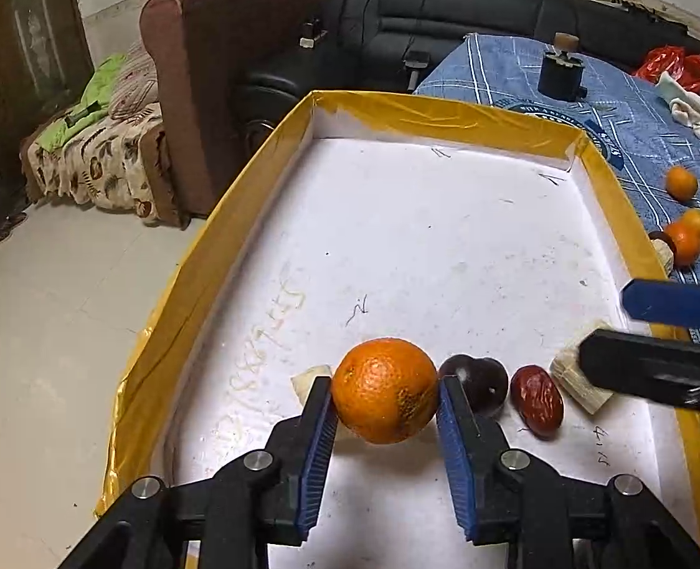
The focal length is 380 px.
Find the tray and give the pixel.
column 168, row 310
